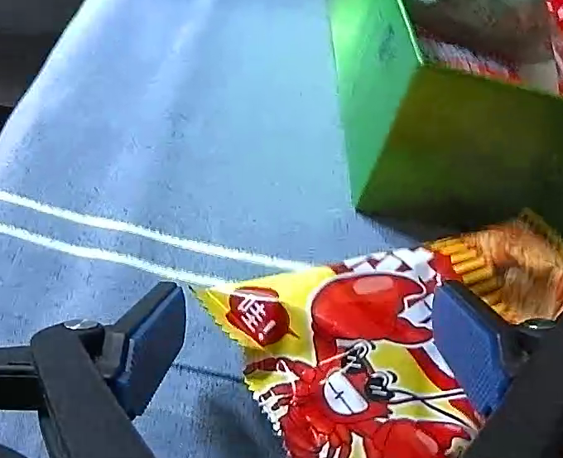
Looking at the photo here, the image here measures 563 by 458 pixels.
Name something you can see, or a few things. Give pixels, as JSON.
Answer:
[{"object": "red cartoon lobster", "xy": [355, 377]}]

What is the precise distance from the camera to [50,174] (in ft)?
0.67

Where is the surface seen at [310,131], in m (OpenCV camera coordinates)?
(0.012, -0.041, 0.257)

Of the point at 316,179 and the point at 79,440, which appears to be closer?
the point at 79,440

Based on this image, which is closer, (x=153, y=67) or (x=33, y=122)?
(x=33, y=122)

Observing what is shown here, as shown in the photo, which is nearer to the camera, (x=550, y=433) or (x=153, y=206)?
(x=550, y=433)

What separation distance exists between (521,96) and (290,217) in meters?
0.09

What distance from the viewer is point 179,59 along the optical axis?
0.885 ft

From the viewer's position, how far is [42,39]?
0.70 meters

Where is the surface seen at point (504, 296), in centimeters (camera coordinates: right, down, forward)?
(6.9, 2.2, 18.4)

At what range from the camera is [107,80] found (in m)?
0.25

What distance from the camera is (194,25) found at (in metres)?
0.29

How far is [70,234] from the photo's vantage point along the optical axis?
19.0 cm

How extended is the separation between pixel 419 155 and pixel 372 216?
0.03 meters

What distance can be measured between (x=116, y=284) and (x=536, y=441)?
0.457ft

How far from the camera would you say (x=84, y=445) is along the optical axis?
7.0 centimetres

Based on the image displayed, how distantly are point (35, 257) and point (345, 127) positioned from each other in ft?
0.47

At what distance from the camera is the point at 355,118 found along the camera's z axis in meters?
0.25
